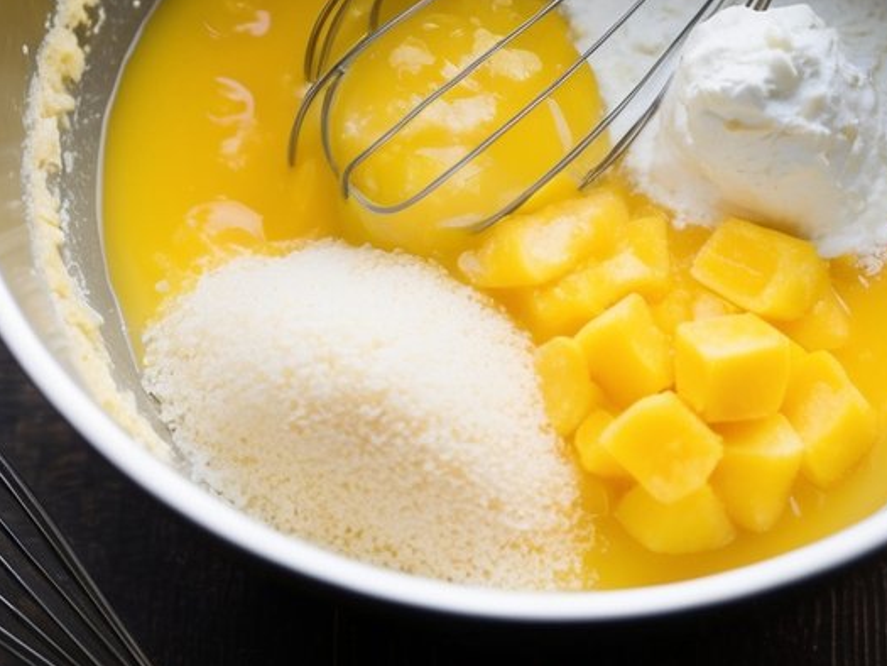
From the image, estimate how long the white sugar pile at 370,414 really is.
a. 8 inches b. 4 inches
b
